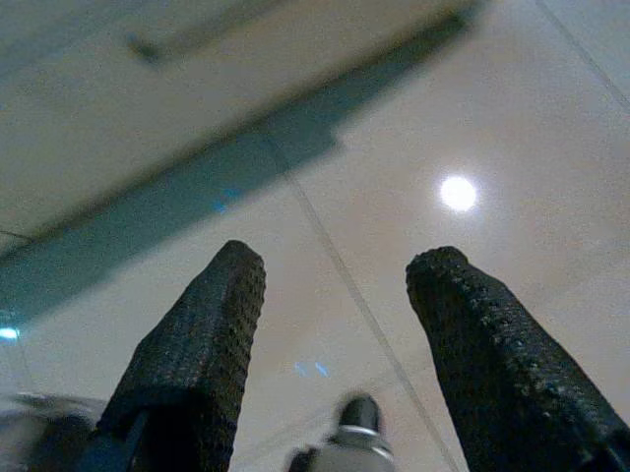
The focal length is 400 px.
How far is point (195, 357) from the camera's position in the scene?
6.2 centimetres

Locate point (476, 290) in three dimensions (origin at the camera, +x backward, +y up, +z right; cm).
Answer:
(-7.4, -1.1, 3.1)

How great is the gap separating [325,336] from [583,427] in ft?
1.931

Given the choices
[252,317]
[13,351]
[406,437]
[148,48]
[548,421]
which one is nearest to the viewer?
[548,421]

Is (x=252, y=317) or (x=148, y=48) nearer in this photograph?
(x=252, y=317)

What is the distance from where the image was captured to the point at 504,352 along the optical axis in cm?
6.3

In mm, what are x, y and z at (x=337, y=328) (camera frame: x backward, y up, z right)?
(-627, -155, 36)

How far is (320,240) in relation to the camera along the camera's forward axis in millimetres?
659

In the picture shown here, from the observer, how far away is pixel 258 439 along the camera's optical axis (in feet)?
1.971

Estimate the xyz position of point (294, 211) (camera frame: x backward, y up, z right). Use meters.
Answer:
(-0.674, 0.034, -0.034)

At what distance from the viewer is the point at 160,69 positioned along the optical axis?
0.479 m

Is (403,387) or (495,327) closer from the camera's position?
(495,327)

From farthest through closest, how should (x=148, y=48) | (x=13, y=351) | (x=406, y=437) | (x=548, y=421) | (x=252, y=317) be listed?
(x=13, y=351), (x=406, y=437), (x=148, y=48), (x=252, y=317), (x=548, y=421)

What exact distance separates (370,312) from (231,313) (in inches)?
22.59

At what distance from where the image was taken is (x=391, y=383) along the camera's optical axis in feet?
1.970

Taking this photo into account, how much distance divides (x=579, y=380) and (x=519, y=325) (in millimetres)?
11

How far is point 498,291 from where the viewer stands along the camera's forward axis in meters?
0.074

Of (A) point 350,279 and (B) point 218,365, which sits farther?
(A) point 350,279

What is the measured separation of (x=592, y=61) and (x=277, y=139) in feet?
1.878

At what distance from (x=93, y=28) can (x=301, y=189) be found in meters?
0.375

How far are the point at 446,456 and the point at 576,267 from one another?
0.347 m

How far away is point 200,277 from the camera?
3.19 inches

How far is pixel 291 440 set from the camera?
59.5 centimetres
